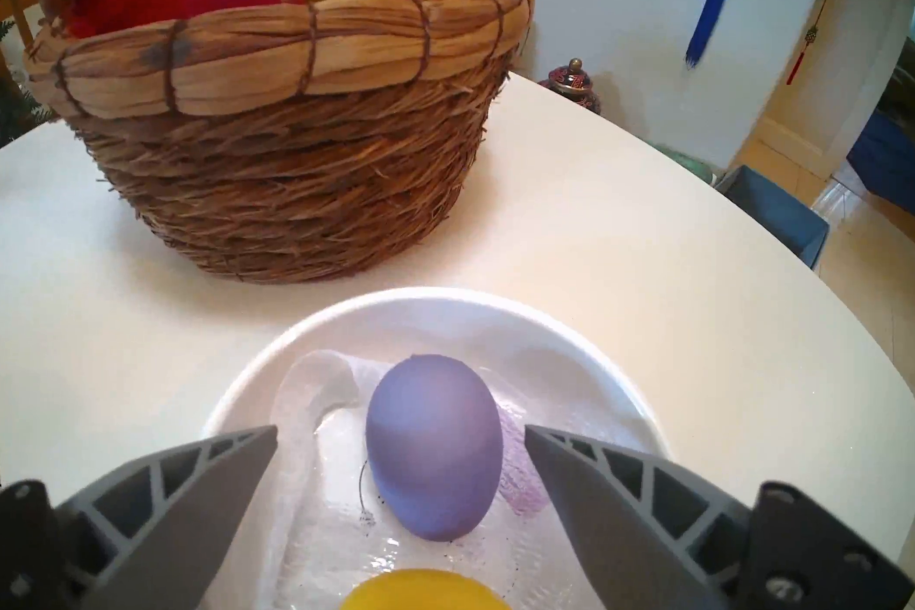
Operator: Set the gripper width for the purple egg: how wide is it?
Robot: 0.038 m
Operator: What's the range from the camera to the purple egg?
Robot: 0.113 m
